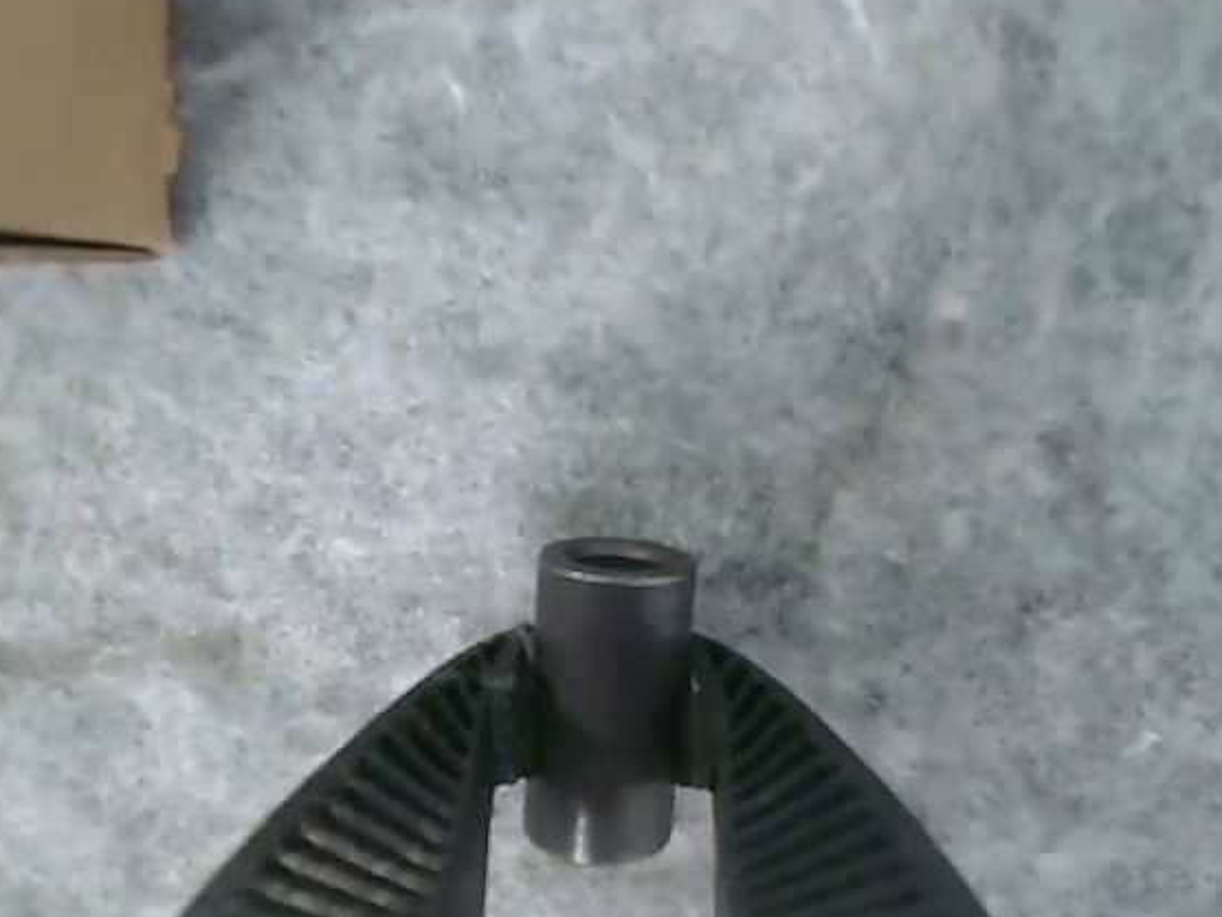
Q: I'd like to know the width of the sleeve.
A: 0.017 m
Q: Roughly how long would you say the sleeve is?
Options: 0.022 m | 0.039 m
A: 0.039 m
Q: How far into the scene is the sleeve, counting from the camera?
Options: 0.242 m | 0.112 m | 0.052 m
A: 0.112 m
